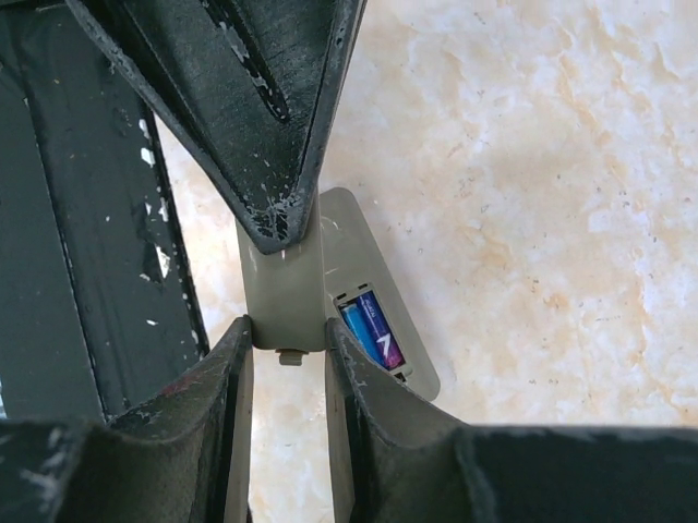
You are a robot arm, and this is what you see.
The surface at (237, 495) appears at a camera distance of 3.7 inches.
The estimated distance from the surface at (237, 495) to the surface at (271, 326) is 2.1 inches.
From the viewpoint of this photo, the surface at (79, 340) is 10.0 inches away.
